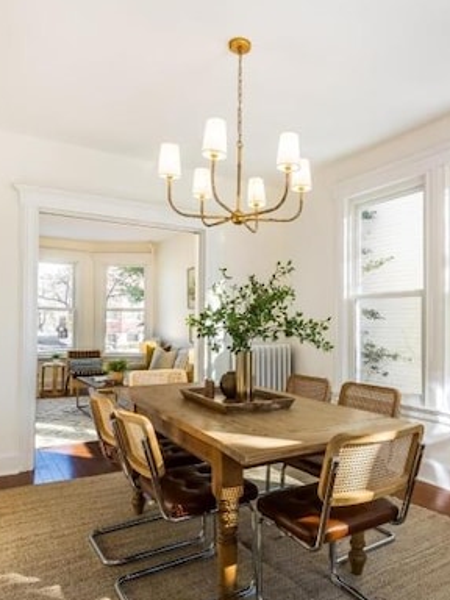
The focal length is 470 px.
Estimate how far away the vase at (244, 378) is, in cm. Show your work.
Endpoints: (243, 350), (244, 401)
True size ≈ 26.9 cm
Size in pixels = √((244 − 243)² + (401 − 350)²) = 51 px
Depth = focal length × true size ÷ size in pixels = 470 × 26.9 ÷ 51 = 247.9 cm
